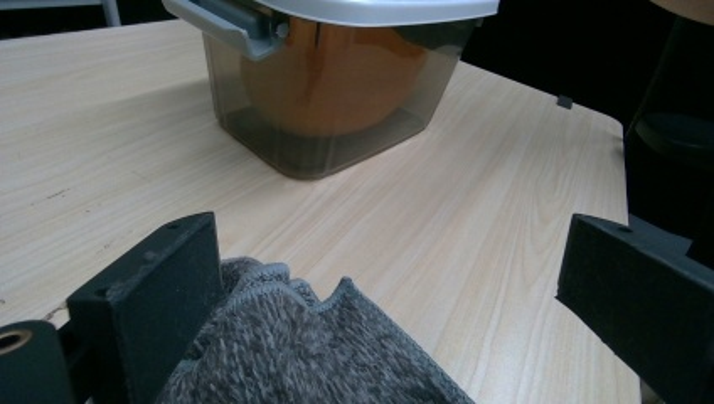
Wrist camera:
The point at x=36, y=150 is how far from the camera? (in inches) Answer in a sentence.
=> Its depth is about 10.0in.
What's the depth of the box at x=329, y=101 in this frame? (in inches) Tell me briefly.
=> 9.6in.
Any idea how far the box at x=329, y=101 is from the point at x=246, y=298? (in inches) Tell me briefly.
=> About 5.8in, straight-line.
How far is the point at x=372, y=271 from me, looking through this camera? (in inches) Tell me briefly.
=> 8.9in.
